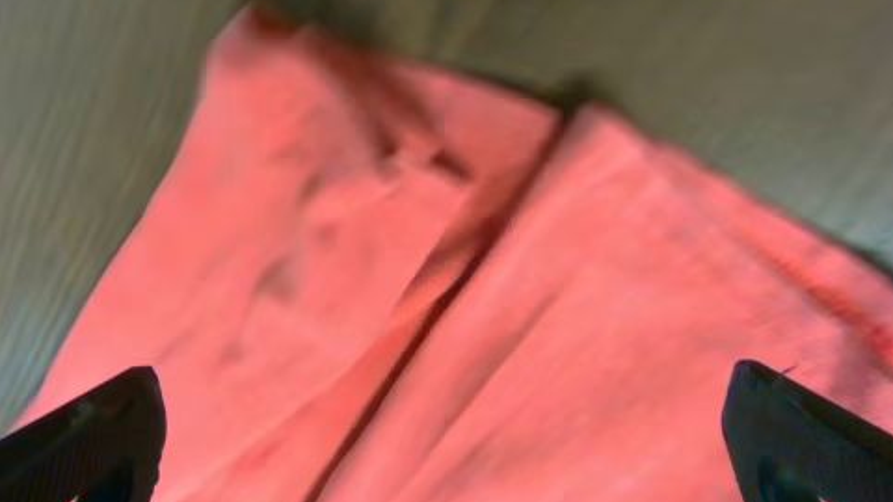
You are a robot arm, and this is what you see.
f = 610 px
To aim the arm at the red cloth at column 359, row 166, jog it 2.4 centimetres left and 0.4 centimetres up.
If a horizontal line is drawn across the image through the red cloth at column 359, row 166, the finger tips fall below it.
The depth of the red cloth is 17.9 centimetres.
